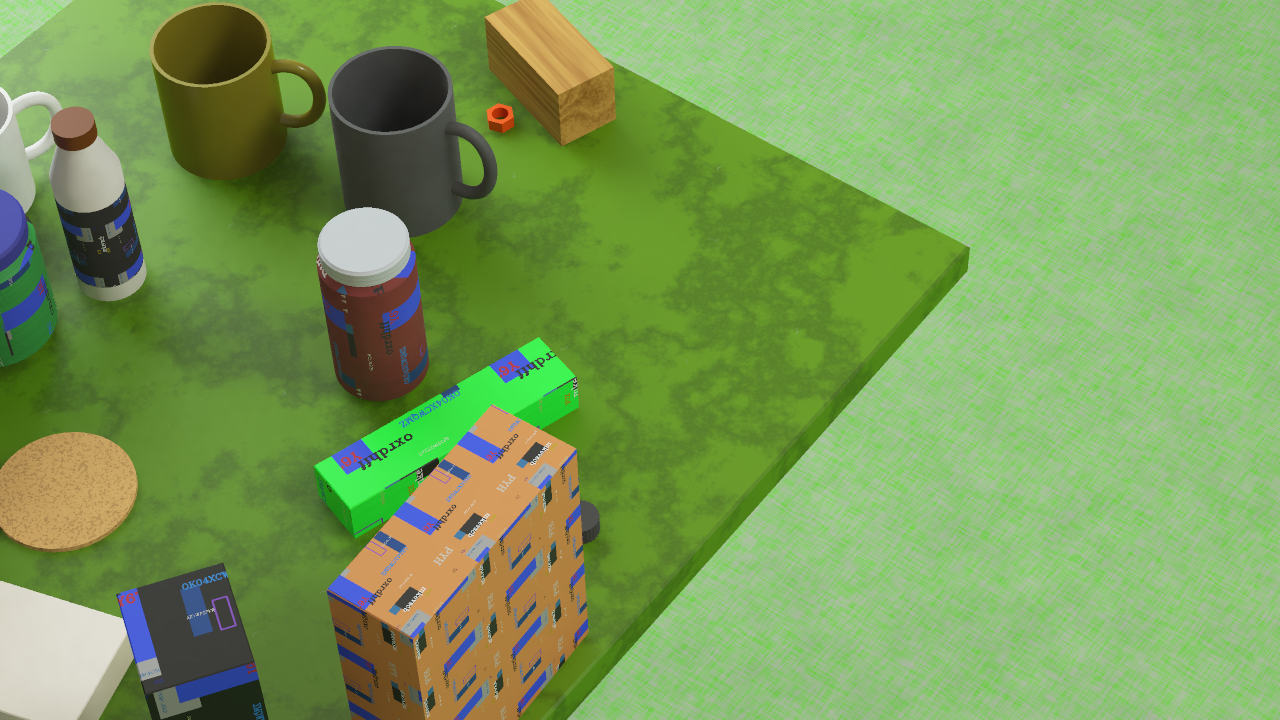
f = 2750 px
The physical width of the bottle comes out to 0.05 m.
The estimated width of the mug at 232,110 is 0.13 m.
Measured in 3D, the distance from the coaster at 66,491 to the box at 468,583 is 0.41 m.
